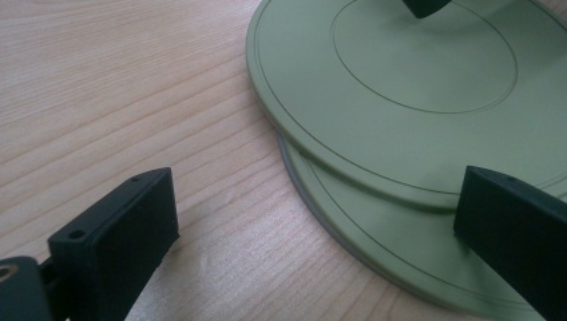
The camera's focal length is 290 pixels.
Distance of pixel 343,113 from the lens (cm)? ~11.2 cm
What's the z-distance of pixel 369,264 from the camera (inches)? ~3.7 in
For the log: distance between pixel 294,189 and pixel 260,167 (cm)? ~1.6 cm
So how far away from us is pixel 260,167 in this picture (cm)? ~11.7 cm
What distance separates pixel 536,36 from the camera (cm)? ~13.6 cm
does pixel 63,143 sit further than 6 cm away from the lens yes
